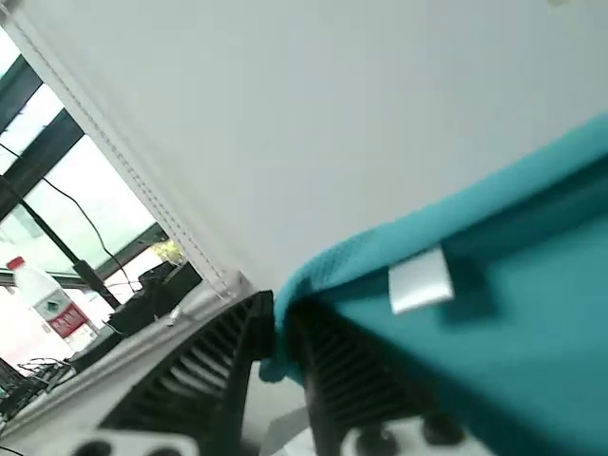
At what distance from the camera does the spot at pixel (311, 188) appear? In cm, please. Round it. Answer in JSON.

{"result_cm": 62}

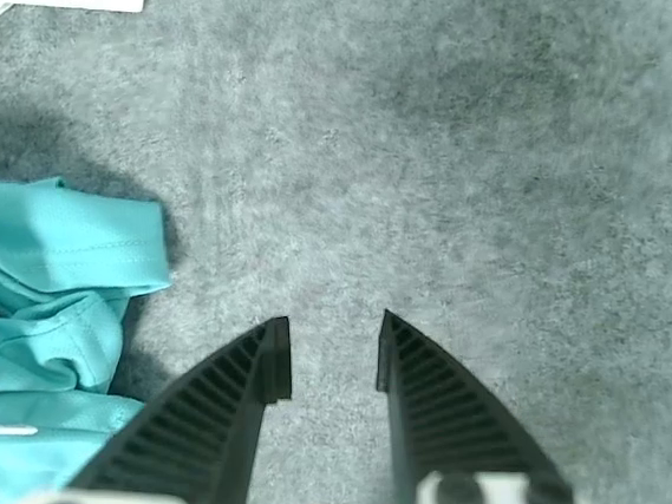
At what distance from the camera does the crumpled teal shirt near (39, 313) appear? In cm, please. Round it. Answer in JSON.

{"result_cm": 19}

